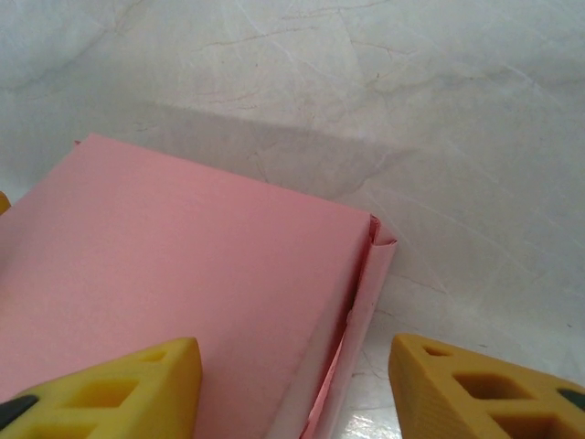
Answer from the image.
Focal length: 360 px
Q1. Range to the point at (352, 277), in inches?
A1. Approximately 4.6 in.

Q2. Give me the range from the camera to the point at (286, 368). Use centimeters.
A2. About 9.3 cm.

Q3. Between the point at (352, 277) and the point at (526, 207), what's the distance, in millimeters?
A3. approx 73 mm

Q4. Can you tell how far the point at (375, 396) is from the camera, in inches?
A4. The depth is 6.0 in.

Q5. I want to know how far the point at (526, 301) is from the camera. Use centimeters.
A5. That's 13.0 cm.

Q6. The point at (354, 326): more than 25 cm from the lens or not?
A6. No

